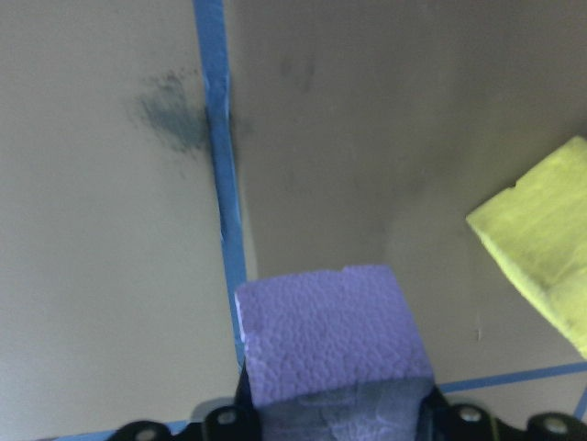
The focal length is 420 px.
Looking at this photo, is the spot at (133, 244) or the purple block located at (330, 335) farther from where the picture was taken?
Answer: spot at (133, 244)
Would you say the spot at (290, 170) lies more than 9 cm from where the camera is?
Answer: Yep.
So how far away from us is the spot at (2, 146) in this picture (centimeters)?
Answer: 16.1
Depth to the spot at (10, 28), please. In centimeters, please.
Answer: 14.3
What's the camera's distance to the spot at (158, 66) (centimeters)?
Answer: 15.6
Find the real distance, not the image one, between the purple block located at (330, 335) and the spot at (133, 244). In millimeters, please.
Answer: 106
